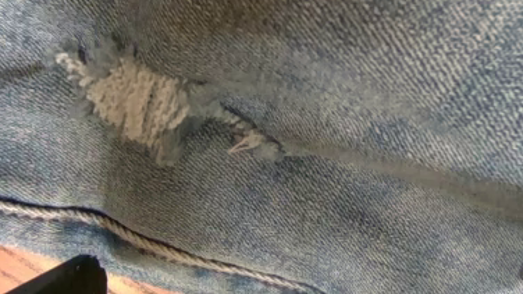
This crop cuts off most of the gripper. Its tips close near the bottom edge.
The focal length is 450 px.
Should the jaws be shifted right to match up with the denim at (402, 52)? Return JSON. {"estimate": true}
